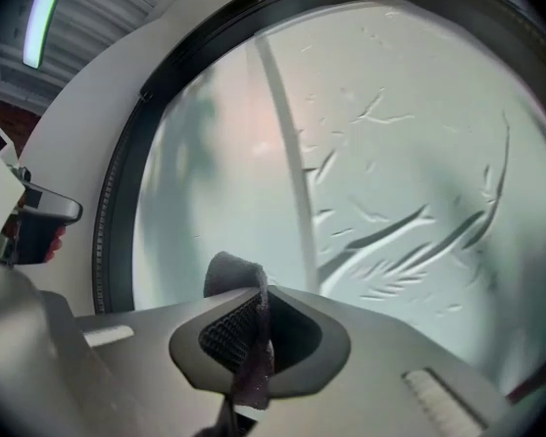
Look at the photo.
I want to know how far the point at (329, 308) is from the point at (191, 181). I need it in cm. 20.8 centimetres
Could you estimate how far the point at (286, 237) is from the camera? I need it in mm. 114 millimetres
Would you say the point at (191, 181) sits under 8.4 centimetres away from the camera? No
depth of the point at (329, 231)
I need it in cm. 10.0 centimetres
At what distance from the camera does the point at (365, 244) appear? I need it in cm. 8.9 centimetres
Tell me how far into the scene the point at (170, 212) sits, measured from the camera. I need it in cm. 20.0 centimetres
